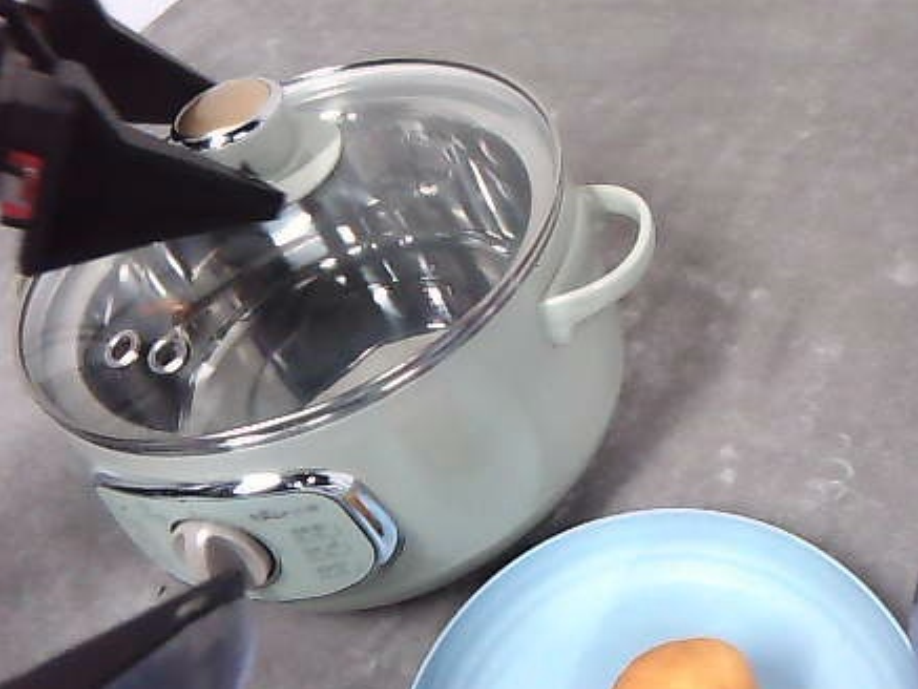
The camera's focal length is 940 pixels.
The light-blue plate at [832, 677] is located 25.6 centimeters from the end effector's fingertips.
